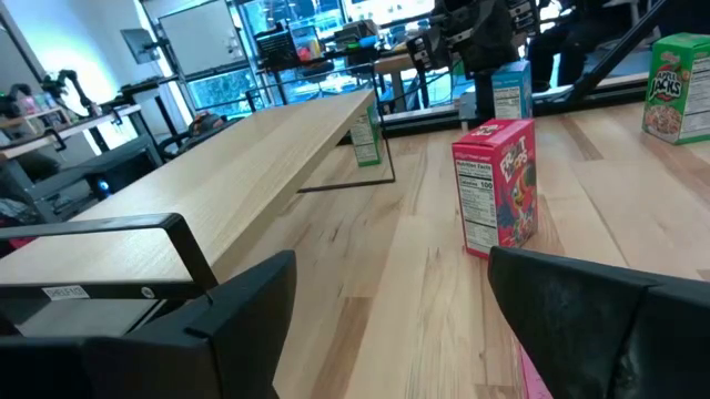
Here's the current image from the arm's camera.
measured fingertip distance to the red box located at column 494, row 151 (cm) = 21.7
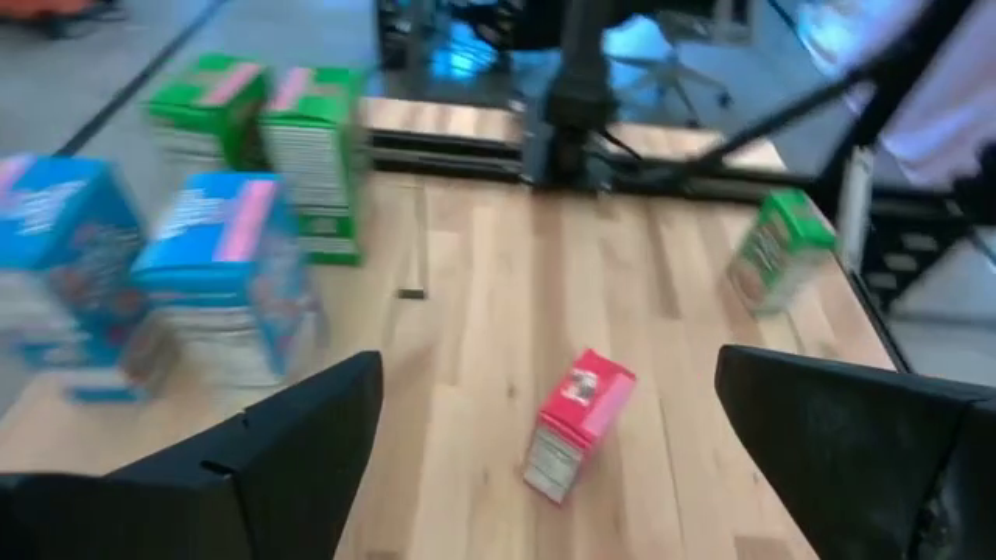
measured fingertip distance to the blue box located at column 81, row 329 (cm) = 24.4
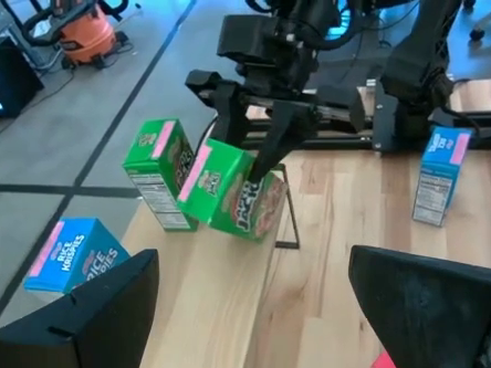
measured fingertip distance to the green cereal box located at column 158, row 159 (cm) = 26.5
